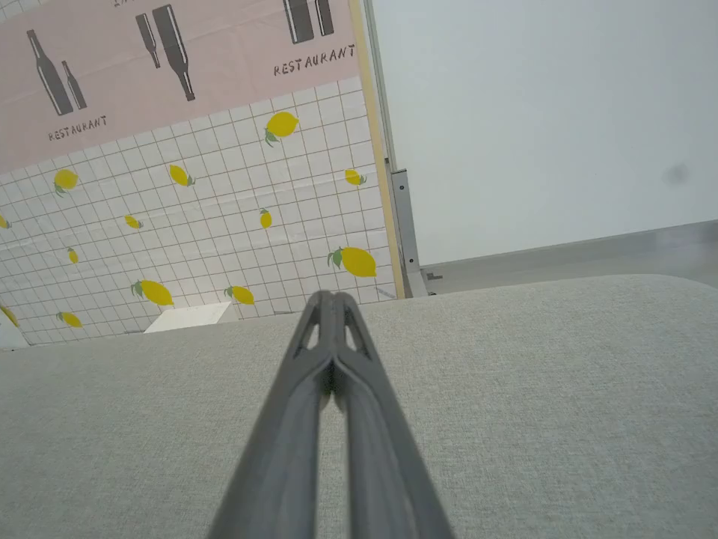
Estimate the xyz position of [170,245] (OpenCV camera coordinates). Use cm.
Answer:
(-50.0, -6.4, 93.4)

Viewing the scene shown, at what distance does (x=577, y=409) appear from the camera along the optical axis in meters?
0.255

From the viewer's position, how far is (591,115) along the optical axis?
0.931 metres

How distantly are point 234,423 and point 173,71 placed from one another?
788mm

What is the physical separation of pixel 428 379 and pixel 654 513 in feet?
0.470

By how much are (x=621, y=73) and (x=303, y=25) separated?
73.3 centimetres

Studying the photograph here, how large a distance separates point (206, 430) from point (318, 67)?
0.719 metres

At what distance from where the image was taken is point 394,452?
0.064 meters

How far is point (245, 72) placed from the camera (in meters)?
0.756

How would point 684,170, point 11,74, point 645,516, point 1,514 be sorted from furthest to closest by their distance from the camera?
point 684,170 > point 11,74 > point 1,514 > point 645,516

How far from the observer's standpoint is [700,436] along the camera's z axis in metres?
0.229

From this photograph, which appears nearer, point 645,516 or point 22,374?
point 645,516

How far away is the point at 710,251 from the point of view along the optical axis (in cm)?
105.7

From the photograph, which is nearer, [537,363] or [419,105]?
[537,363]

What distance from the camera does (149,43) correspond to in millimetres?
734

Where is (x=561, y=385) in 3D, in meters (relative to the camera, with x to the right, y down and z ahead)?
(0.142, 0.082, 0.276)

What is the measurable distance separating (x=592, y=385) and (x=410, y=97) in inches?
32.56

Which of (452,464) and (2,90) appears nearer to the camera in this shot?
(452,464)

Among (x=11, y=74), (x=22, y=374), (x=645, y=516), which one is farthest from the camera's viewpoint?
(x=11, y=74)

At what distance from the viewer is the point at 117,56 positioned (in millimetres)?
745

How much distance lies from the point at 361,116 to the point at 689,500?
753mm

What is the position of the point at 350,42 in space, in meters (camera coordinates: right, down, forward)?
(-0.017, -0.451, 0.730)

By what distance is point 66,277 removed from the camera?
991mm
